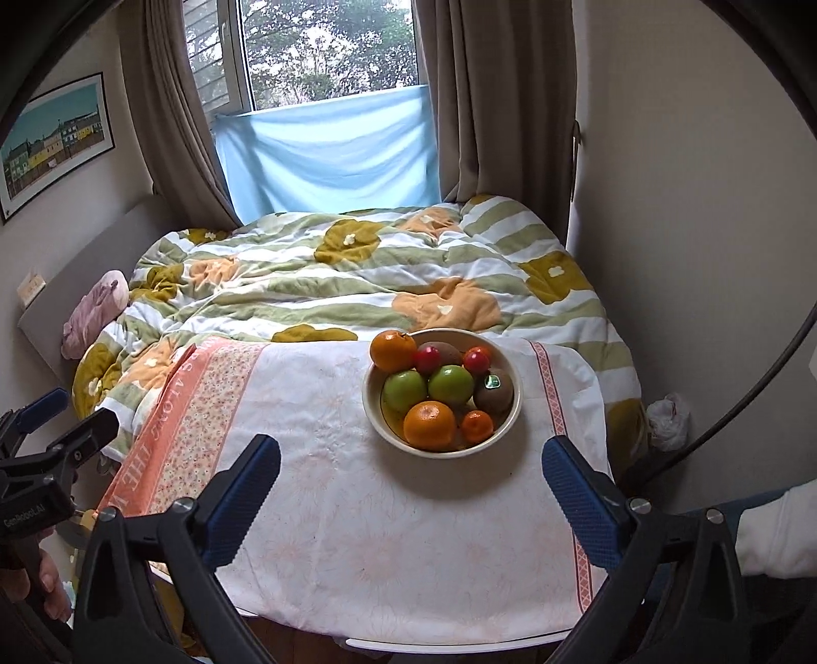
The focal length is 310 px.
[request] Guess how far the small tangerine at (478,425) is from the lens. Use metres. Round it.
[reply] 0.33 m.
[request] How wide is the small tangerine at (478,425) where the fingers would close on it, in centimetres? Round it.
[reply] 4 cm.
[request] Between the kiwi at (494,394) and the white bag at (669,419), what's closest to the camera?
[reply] The kiwi.
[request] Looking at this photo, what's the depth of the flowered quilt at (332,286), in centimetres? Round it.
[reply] 90 cm.
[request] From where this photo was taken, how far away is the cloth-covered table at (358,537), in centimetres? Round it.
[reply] 29 cm.
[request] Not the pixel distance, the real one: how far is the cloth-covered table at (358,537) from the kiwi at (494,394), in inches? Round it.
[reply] 9 in.
